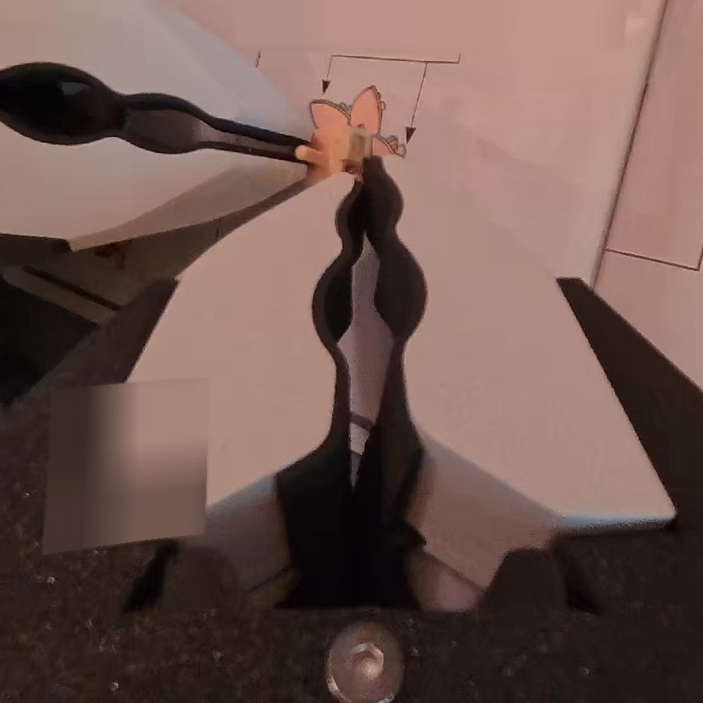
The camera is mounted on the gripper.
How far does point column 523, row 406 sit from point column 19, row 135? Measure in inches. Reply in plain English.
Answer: Just about 4.7 inches.
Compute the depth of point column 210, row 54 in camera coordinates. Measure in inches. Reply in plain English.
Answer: Somewhere near 5.3 inches.
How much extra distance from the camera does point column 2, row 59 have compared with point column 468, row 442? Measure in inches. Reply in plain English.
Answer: It's 2.2 inches farther away.
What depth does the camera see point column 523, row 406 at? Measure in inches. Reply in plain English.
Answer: The depth is 3.0 inches.
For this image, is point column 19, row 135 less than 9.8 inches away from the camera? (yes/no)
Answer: Yes.
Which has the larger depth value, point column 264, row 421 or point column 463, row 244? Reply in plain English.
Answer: Point column 463, row 244 is farther.
